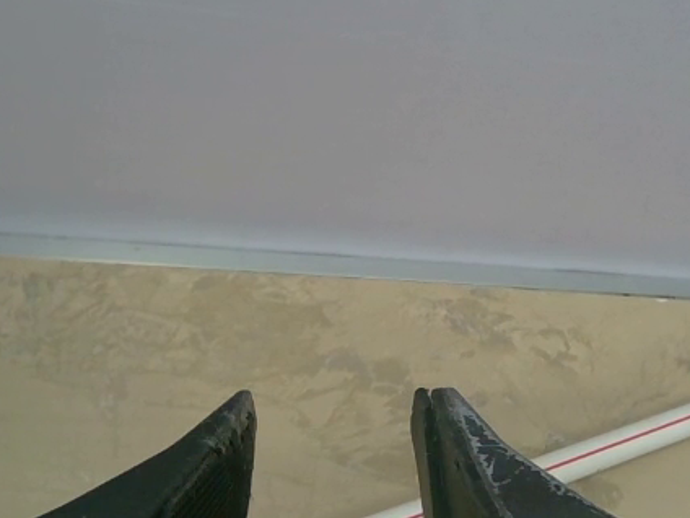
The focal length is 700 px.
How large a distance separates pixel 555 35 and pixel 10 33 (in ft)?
1.101

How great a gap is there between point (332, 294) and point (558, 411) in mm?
207

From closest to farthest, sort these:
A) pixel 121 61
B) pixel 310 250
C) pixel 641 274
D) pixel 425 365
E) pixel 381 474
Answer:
pixel 121 61 < pixel 381 474 < pixel 425 365 < pixel 310 250 < pixel 641 274

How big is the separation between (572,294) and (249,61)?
1.151 ft

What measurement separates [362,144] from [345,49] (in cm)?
8.5

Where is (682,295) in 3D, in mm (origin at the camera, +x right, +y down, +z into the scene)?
(323, 35, 646)

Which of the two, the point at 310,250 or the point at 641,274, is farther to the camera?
the point at 641,274

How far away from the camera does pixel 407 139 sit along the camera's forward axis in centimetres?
51.5

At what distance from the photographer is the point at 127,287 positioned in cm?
55.2

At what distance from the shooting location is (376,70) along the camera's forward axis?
0.464 meters

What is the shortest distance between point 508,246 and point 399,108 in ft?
0.634

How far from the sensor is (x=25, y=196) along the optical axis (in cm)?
55.3

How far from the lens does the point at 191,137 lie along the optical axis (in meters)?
0.509

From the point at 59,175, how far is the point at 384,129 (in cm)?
24.6

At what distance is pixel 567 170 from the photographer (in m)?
0.545

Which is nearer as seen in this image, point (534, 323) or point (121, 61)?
point (121, 61)

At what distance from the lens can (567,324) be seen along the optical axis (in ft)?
1.970

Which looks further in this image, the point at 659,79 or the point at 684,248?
the point at 684,248

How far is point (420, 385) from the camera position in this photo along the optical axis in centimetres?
54.4

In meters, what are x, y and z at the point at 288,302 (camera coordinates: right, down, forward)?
(-0.044, 0.035, 0.569)

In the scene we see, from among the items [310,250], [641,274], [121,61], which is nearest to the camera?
[121,61]

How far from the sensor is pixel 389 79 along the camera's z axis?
470 mm

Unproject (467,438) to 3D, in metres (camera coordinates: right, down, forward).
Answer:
(0.020, 0.030, 0.114)
